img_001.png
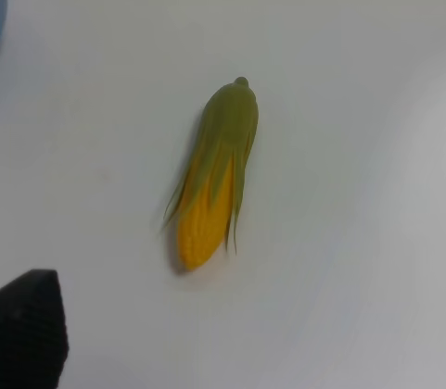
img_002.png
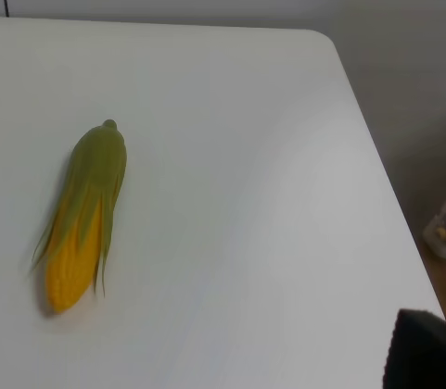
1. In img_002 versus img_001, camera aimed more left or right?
Right
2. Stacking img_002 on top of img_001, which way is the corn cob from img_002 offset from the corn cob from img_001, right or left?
Left
